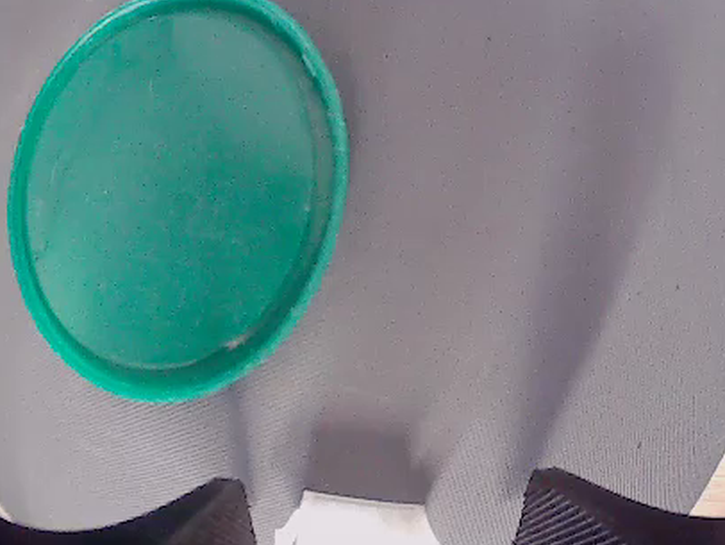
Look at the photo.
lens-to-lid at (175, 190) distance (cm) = 8.8
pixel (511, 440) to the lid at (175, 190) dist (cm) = 7.9
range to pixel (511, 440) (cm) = 8.9
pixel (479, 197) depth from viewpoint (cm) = 8.9
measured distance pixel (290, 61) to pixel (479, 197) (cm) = 4.3
